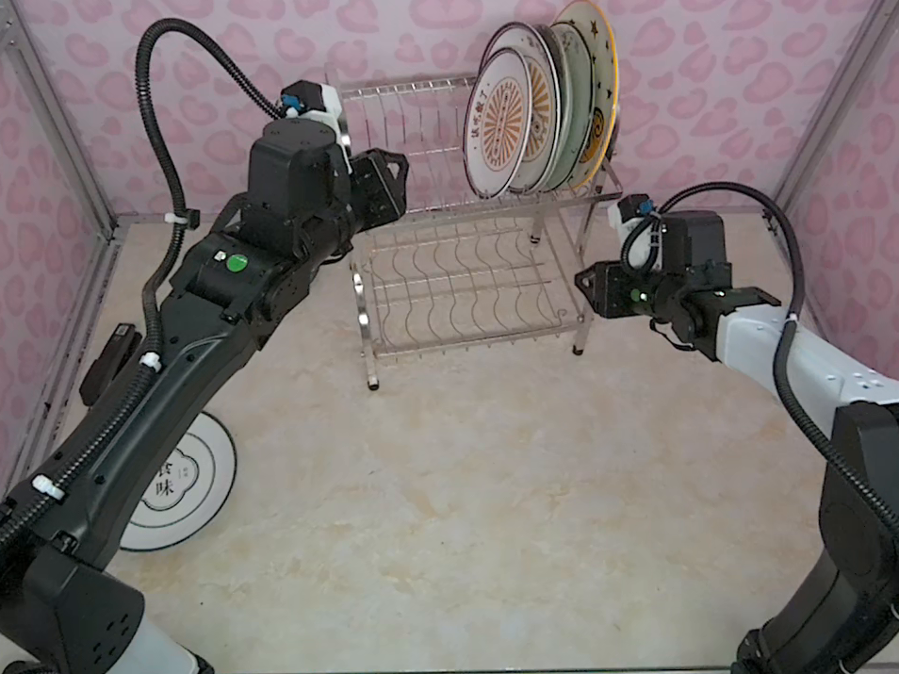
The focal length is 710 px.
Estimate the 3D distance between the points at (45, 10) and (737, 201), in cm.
114.5
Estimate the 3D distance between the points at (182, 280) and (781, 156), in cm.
105.7
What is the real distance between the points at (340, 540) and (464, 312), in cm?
35.9
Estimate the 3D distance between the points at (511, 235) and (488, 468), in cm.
38.4
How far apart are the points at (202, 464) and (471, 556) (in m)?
0.37
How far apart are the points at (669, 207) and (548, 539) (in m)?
0.43
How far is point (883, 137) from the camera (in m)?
1.01
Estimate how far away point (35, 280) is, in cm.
106.9
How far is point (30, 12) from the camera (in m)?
0.97
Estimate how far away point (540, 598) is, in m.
0.83
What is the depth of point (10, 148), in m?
1.00
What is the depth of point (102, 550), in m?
0.43
